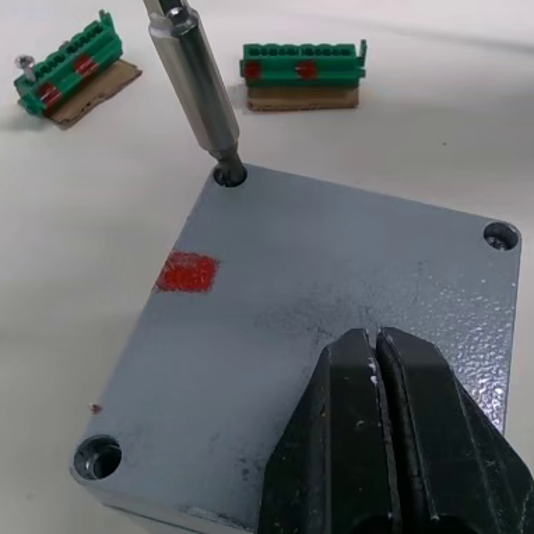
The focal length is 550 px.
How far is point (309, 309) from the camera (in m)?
0.10
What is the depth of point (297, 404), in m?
0.09
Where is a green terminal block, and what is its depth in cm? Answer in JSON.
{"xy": [94, 46], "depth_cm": 20.6}
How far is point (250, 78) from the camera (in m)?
0.21
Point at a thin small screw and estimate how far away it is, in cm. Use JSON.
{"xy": [23, 60], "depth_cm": 18.6}
